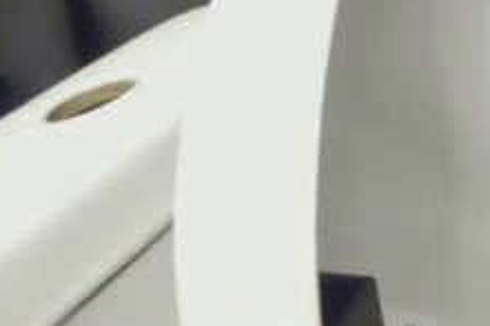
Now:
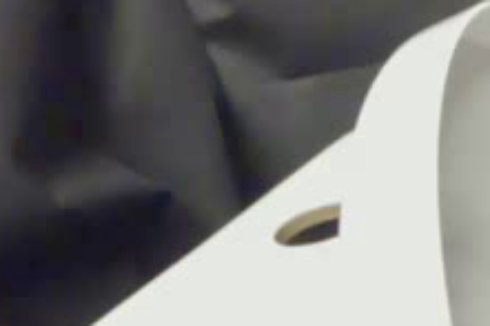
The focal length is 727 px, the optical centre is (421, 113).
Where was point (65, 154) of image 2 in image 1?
out of view
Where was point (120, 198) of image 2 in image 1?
out of view
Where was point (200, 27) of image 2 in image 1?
out of view
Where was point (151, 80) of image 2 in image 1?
out of view
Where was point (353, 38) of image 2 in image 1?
out of view
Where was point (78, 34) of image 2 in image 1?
out of view
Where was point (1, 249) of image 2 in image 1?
out of view
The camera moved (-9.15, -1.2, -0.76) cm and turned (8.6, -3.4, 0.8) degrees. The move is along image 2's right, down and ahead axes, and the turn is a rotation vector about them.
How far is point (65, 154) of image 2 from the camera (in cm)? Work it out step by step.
In image 1: out of view, so can't triangulate
Depth by eye ≈ 39.0 cm
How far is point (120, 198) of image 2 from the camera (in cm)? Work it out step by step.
In image 1: out of view, so can't triangulate
Depth by eye ≈ 42.6 cm
